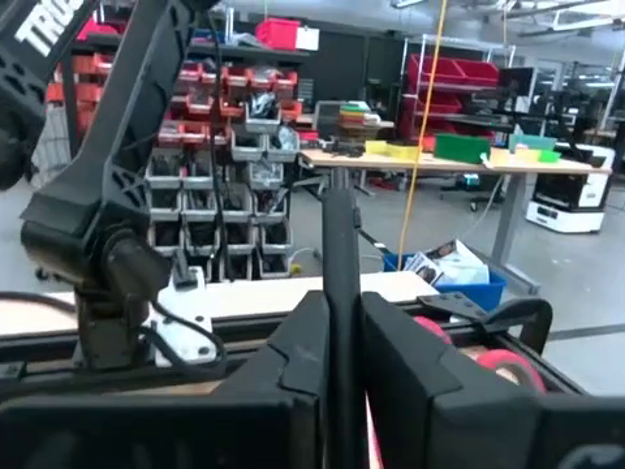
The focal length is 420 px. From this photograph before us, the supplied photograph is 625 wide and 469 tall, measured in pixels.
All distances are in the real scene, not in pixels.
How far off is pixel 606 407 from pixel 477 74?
4715 millimetres

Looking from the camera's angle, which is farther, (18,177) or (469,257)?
(469,257)

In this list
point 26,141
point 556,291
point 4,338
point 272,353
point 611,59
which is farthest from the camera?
point 611,59

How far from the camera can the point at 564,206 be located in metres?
3.742

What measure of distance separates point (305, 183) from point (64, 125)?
2345 millimetres

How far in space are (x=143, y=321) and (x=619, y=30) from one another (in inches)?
230.90

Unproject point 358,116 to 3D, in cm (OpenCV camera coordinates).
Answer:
(26.7, -68.5, 245.9)

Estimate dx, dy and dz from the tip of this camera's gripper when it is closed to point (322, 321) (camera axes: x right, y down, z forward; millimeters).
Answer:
(-5, -1, -24)

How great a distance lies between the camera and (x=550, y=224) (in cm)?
382.8

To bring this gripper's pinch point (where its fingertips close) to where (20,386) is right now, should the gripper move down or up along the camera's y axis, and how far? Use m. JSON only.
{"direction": "down", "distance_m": 0.096}

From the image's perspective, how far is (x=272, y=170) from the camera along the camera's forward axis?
1.949 m

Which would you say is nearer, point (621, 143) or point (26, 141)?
point (26, 141)

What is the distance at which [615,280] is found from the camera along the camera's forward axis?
2850mm

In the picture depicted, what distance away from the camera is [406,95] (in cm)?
448.1

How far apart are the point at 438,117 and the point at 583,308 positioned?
239.0cm

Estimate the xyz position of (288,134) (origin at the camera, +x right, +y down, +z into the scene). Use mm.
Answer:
(-110, -452, 1912)

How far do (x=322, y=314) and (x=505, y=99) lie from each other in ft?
14.895

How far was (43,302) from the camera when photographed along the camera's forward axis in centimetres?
44.4

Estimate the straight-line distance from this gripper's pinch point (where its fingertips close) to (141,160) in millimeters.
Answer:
264

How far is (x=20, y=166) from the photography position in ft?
0.753

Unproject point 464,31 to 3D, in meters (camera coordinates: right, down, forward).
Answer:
(1.699, -2.271, 4.750)

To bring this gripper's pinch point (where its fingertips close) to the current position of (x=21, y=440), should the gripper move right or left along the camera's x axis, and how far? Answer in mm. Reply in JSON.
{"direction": "left", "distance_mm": 32}

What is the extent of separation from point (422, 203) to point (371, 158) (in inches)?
87.07

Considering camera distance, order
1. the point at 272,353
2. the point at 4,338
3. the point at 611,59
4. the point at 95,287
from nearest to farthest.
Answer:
the point at 272,353 < the point at 95,287 < the point at 4,338 < the point at 611,59

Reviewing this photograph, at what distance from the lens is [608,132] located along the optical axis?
378.3cm

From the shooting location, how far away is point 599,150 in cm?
349.7

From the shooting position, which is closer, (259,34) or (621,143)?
(259,34)
